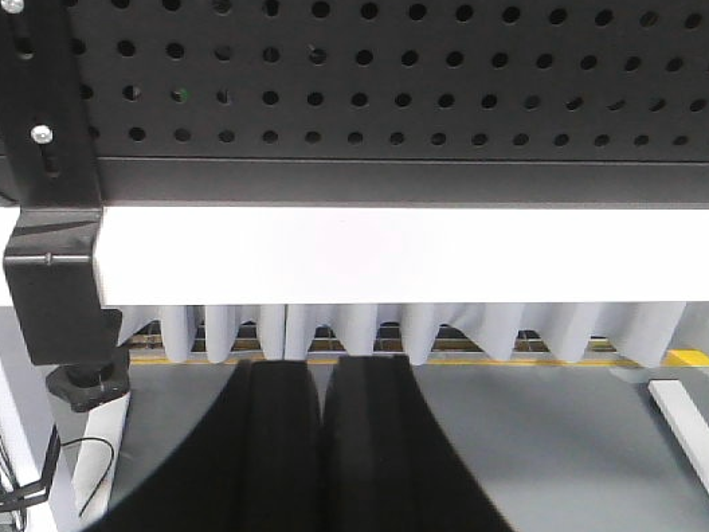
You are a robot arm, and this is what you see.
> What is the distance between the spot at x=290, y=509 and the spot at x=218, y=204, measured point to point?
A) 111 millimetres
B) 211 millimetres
B
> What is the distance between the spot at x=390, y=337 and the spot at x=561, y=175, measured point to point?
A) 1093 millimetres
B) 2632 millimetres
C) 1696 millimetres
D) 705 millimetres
A
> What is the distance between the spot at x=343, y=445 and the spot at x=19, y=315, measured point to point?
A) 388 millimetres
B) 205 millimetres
B
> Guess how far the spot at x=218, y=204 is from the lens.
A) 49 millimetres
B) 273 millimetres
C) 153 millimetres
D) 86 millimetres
B
